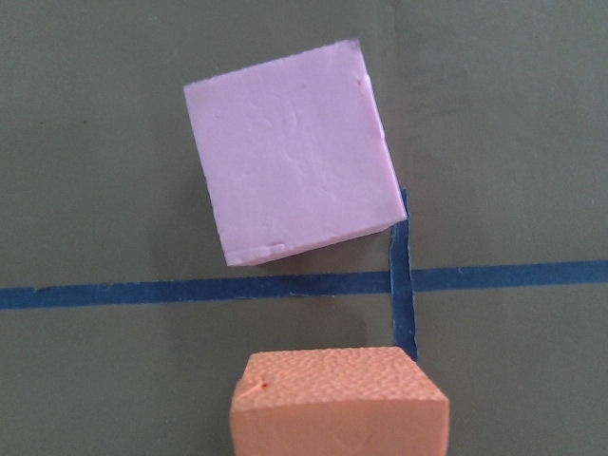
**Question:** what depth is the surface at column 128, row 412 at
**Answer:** The surface at column 128, row 412 sits about 19.7 cm away.

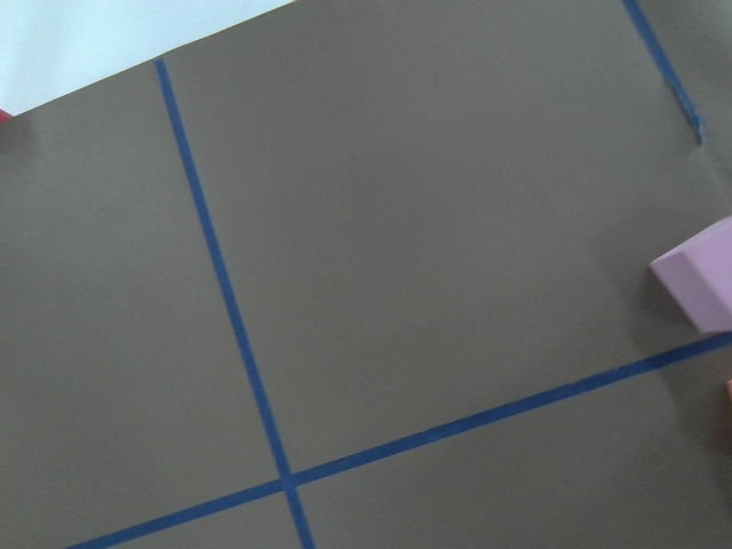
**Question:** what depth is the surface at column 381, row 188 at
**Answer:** The surface at column 381, row 188 sits about 41.3 cm away.

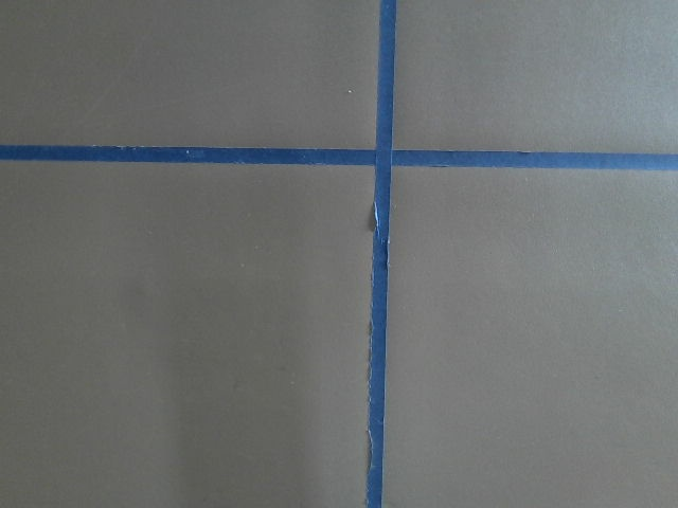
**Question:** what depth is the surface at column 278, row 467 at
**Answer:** The surface at column 278, row 467 sits about 32.2 cm away.

